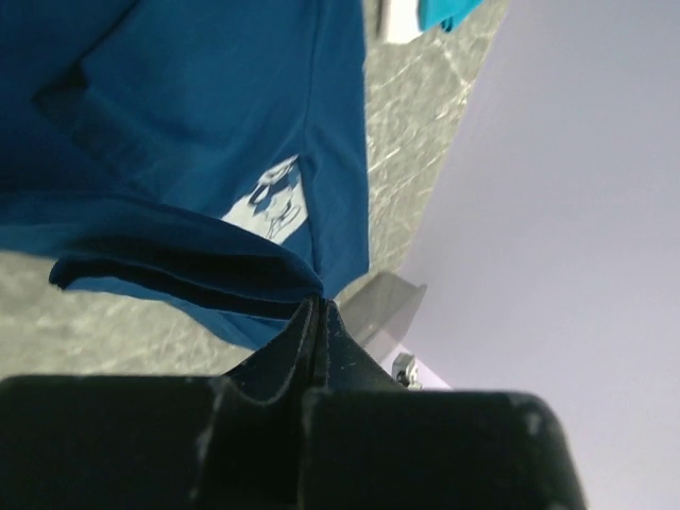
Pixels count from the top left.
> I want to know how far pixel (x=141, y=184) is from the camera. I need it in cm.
Somewhere near 27.6cm.
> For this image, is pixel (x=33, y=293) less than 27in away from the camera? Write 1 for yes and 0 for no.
1
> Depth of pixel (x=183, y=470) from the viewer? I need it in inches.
Approximately 1.2in.
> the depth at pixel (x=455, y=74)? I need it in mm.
Maybe 549mm.
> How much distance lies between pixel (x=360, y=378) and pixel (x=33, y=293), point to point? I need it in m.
About 0.288m, straight-line.
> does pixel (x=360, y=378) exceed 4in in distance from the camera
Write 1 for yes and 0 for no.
0
